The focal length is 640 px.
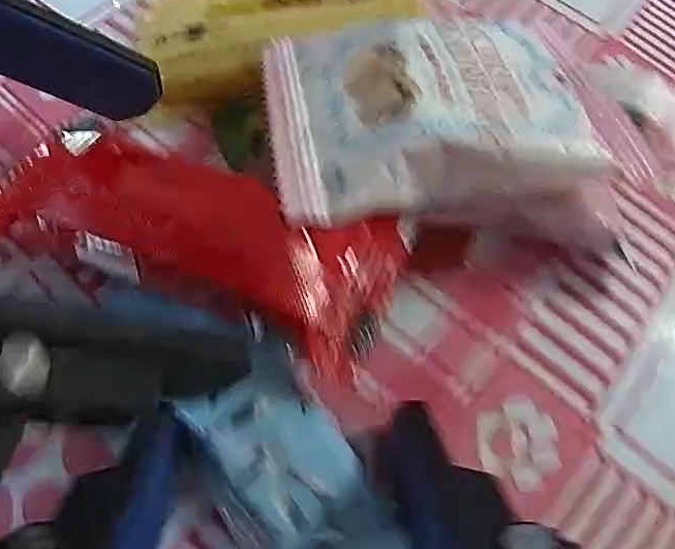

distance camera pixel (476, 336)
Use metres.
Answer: 0.134 m
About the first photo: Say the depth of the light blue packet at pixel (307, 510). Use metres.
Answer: 0.103 m
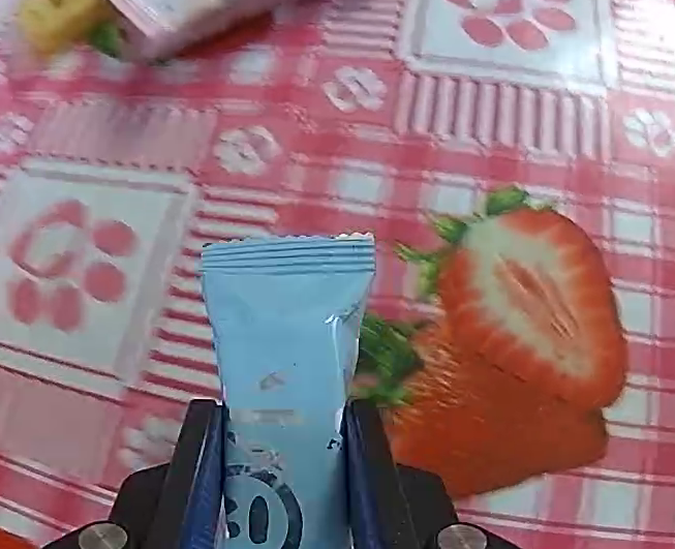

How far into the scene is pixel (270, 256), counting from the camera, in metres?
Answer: 0.127 m
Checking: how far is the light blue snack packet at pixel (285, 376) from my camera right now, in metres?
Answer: 0.112 m
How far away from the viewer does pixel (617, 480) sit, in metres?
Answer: 0.138 m
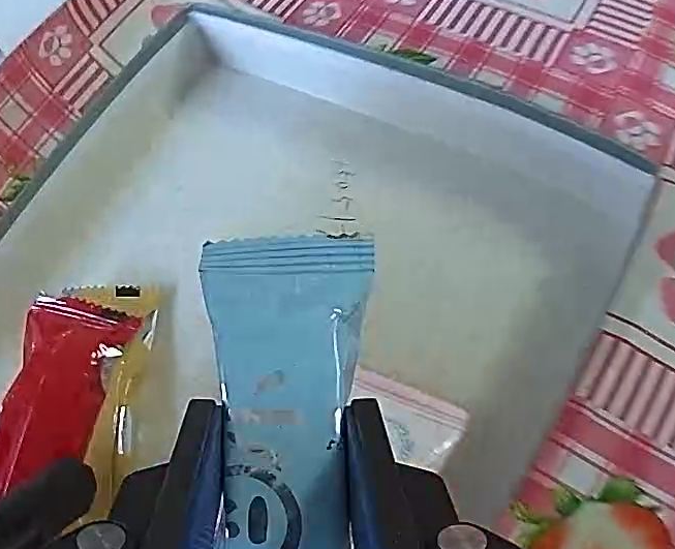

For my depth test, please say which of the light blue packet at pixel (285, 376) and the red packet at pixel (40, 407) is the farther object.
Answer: the red packet
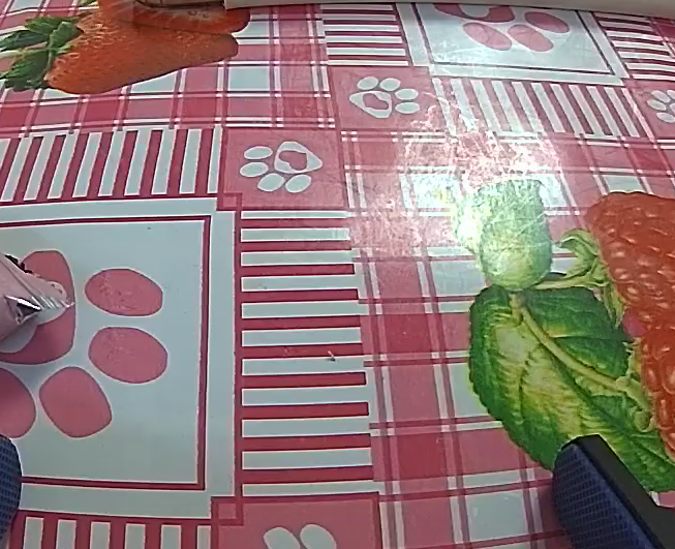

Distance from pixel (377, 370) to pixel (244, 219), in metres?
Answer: 0.045 m
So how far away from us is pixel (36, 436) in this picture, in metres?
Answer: 0.107 m
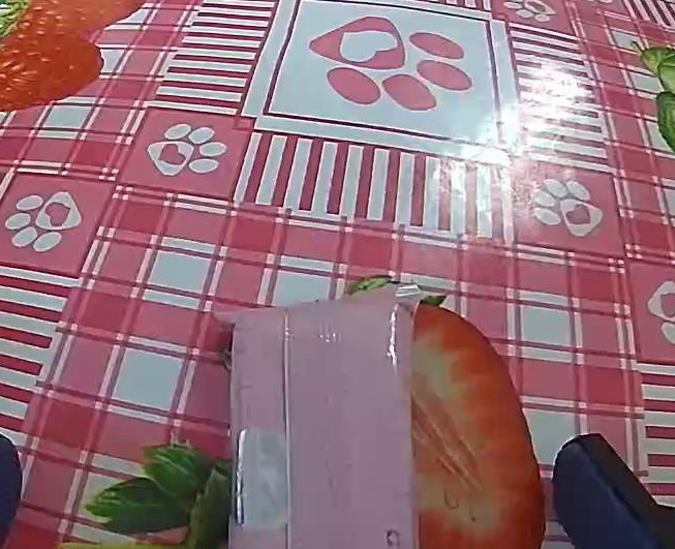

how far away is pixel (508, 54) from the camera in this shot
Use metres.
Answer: 0.182 m
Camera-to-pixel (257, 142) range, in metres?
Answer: 0.154 m
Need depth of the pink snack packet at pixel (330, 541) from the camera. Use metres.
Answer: 0.089 m
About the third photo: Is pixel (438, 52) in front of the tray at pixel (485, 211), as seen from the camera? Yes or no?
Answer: no
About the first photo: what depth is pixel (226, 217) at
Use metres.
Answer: 0.116 m
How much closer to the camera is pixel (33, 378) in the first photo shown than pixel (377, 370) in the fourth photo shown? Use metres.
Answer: 0.046 m
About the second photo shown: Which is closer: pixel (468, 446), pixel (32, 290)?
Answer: pixel (468, 446)
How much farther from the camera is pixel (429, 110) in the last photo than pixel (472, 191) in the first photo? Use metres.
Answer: 0.044 m
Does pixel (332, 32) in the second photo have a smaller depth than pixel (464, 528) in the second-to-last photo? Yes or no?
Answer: no
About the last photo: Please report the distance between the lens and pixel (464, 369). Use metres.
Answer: 0.124 m
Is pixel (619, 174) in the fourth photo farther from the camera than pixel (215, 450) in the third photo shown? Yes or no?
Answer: yes
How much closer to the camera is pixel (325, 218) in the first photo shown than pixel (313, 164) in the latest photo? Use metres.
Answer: 0.036 m
